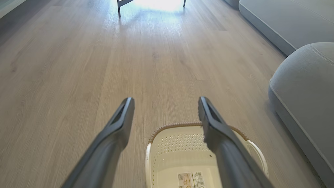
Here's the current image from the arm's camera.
[request] The wood floor at <60, 66> vs the spot at <184, 21>, which is nearer the lens? Tell me briefly.
[reply] Looks like the wood floor at <60, 66>.
[request] The spot at <256, 84> — depth? Tell me briefly.
[reply] I'd say 89.4 cm.
[request] From this vantage point, how far off is the spot at <70, 37>? Tell me briefly.
[reply] 103.2 cm or so.
[request] Depth of the spot at <299, 18> from the viewer? Tell me briefly.
[reply] 95.5 cm or so.
[request] What's the distance to the spot at <282, 177> from the camera position? Tell me briefly.
[reply] That's 57.2 cm.
[request] Tell me the distance from the viewpoint to the spot at <61, 6>. Tell me briefly.
[reply] It's about 133.2 cm away.
[request] The spot at <84, 19> — depth? Tell me briefly.
[reply] I'd estimate 121.1 cm.
